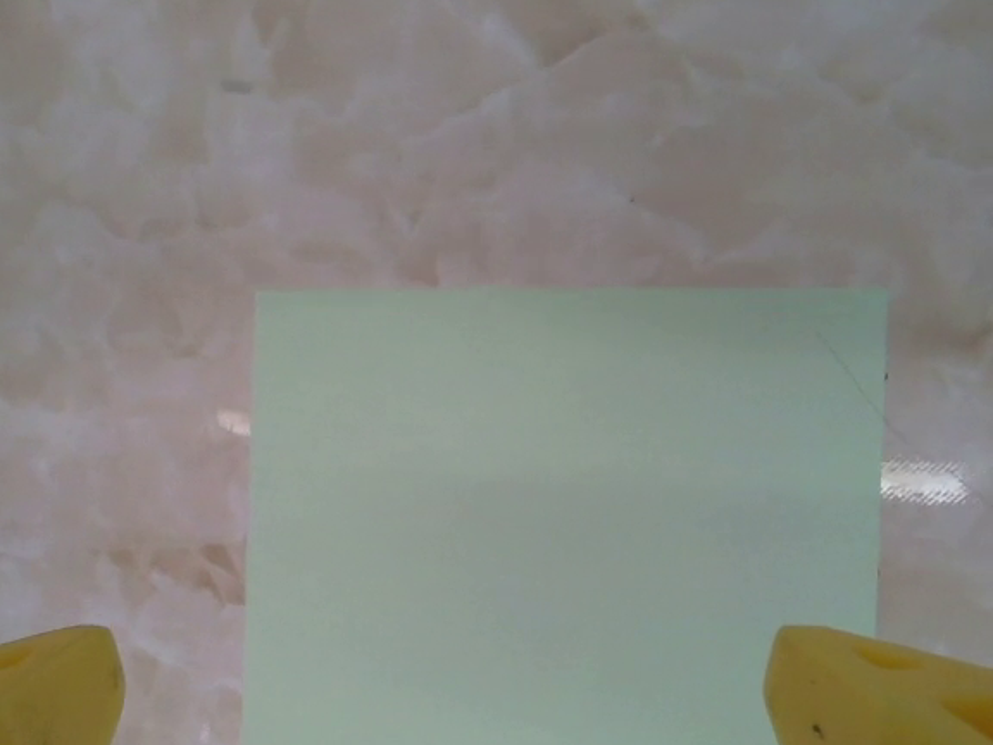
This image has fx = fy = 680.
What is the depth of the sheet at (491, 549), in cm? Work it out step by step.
Real span: about 18.6 cm
Edges: (249, 549), (878, 549)
Span in pixels = 878 - 249 = 629 px
Depth = focal length * real span / span in pixels = 680 * 18.6 / 629 = 20.1 cm
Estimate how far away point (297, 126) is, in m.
0.22
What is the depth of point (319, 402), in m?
0.21
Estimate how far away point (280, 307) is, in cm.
21.7
